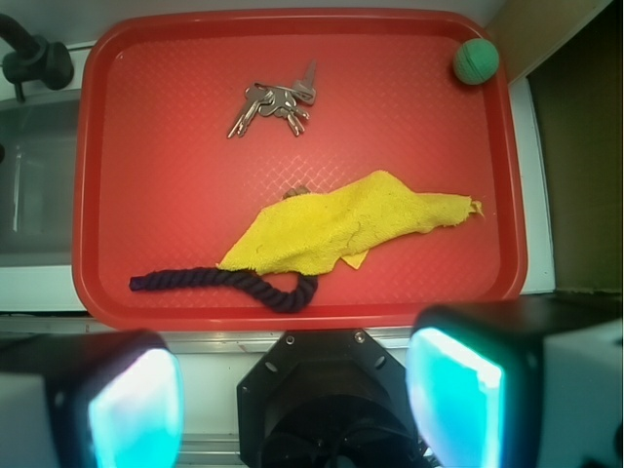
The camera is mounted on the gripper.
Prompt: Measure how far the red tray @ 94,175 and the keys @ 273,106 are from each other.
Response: 18 cm

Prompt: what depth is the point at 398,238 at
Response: 30 cm

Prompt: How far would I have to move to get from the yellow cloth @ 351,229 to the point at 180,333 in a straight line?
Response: 18 cm

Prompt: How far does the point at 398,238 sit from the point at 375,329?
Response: 9 cm

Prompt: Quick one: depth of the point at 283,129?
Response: 30 cm

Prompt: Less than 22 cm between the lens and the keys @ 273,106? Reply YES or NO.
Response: NO

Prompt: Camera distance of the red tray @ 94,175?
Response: 29 cm

